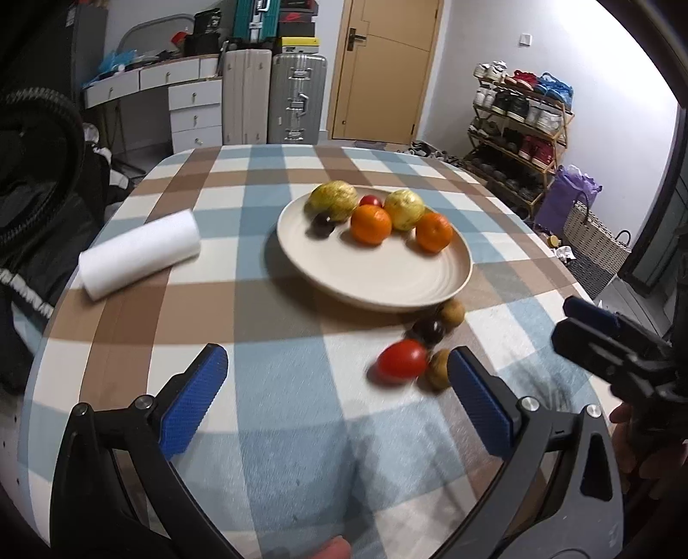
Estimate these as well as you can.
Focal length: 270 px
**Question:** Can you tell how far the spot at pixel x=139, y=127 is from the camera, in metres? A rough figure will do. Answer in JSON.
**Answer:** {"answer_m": 1.6}

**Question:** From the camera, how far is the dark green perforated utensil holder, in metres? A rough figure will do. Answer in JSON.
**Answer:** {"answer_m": null}

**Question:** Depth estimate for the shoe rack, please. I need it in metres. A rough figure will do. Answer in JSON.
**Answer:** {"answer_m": 1.4}

